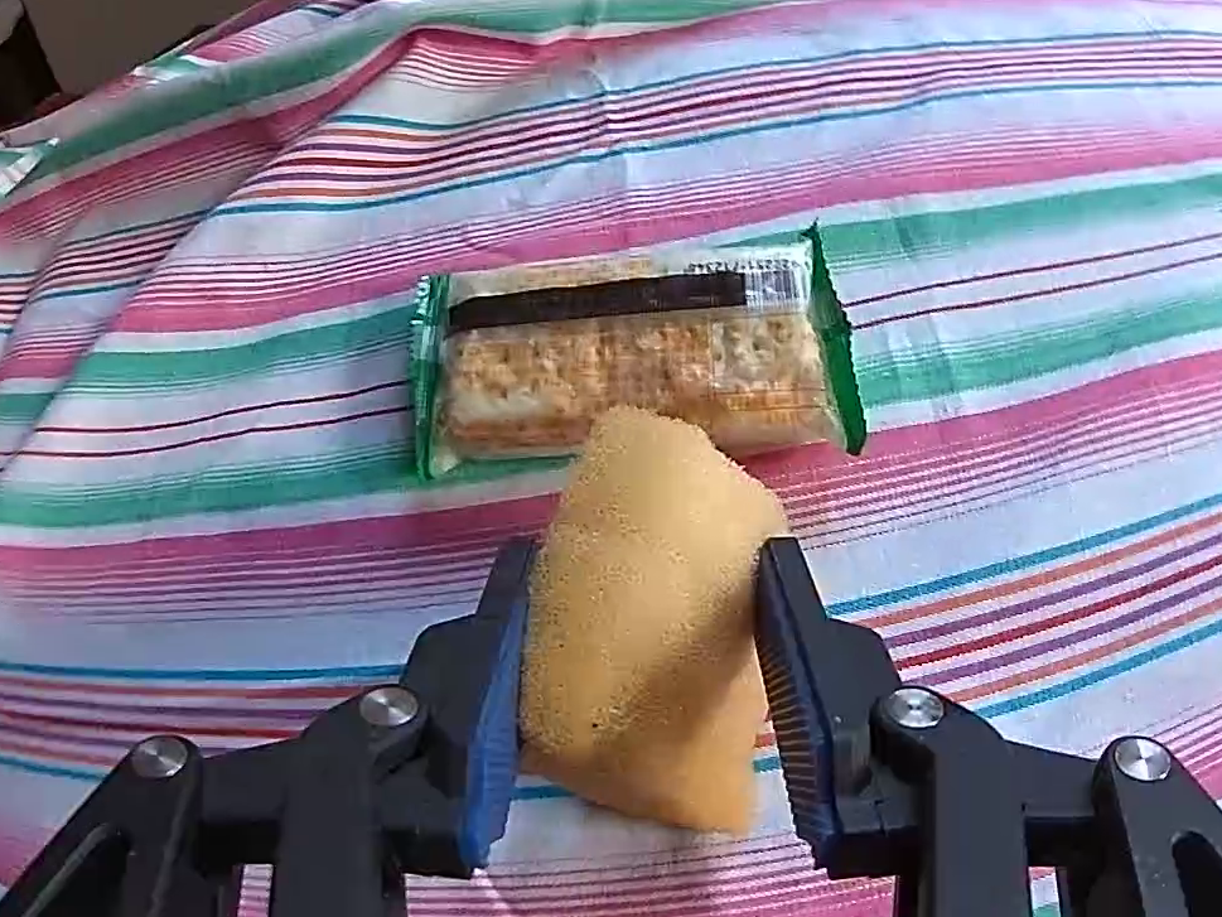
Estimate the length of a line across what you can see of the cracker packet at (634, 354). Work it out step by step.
Actual span ≈ 10.8 cm
Opposite edges: (409, 371), (850, 339)
Span in the image = √((850 − 409)² + (371 − 339)²) = 442 px
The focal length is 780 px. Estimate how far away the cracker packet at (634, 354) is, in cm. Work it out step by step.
Distance from the camera = focal length × actual span / span in the image = 780 × 10.8 / 442 = 19.1 cm
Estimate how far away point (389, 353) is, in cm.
20.9
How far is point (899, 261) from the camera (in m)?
0.204
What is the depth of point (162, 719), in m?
0.155
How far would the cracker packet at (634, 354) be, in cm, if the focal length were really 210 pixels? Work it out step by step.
Distance from the camera = focal length × actual span / span in the image = 210 × 10.8 / 442 = 5.1 cm
